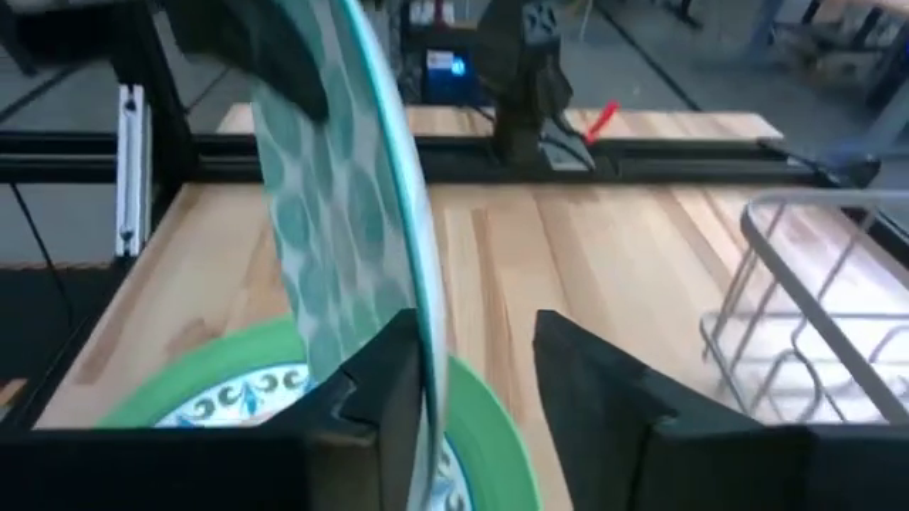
To grab the floral-patterned plate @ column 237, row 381, do I steer left or right?
1. right 2. left
2
What is the up/down distance the TCP must travel in the tool frame to align with the floral-patterned plate?
1. 12.3 cm up 2. 12.3 cm down
2
Along the gripper's forward direction, how far do the fingertips have left to the floral-patterned plate?
1. 39.3 cm 2. 24.2 cm 3. 14.9 cm 4. 9.2 cm
3
